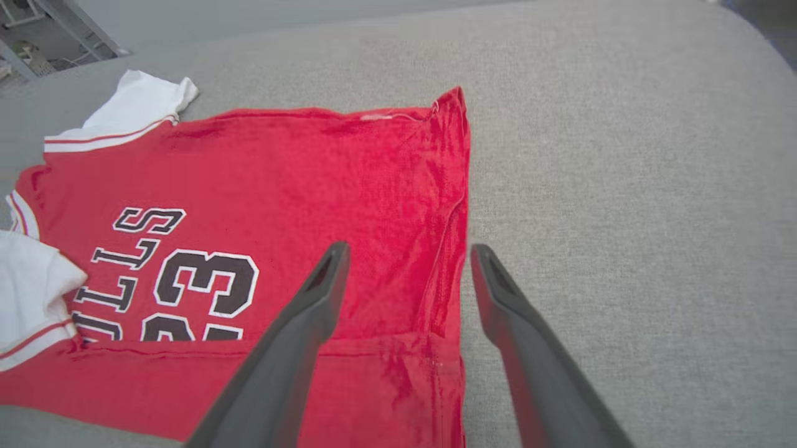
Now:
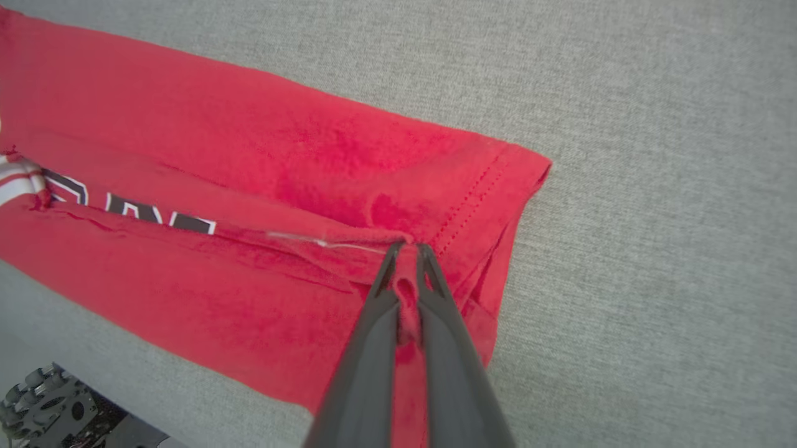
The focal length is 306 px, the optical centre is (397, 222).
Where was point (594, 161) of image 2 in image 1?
[495, 232]
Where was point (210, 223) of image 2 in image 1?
[240, 331]
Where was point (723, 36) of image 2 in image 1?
[550, 144]
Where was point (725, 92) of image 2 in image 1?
[559, 175]
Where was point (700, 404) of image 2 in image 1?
[614, 375]
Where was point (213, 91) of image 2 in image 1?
[232, 234]
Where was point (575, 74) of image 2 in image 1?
[470, 183]
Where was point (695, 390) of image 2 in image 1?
[606, 365]
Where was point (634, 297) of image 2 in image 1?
[545, 311]
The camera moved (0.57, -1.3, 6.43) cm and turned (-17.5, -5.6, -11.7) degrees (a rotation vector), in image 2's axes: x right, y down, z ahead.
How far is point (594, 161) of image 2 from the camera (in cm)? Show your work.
Same point in image 1: (495, 232)
Lens distortion: small
Corrected for the turn = (495, 232) rotated by (17.5, 5.6, 11.7) degrees = (538, 160)
Disparity in x = 538 - 594 = -56 px
Pixels from centre = 538 - 397 = 141 px
Depth = (focal length * move right - pixels from centre * move ahead) / disparity = (306 * 0.57 - 141 * 6.43) / (-56) = (174.42 - 906.63) / (-56) = -732.21 / (-56) = 13.1 cm
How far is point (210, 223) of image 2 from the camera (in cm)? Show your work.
Same point in image 1: (240, 331)
Lens distortion: small
Corrected for the turn = (240, 331) rotated by (17.5, 5.6, 11.7) degrees = (274, 204)
Disparity in x = 274 - 210 = 64 px
Pixels from centre = 274 - 397 = -123 px
Depth = (focal length * move right - pixels from centre * move ahead) / disparity = (306 * 0.57 - (-123) * 6.43) / 64 = (174.42 - (-790.89)) / 64 = 965.31 / 64 = 15.1 cm
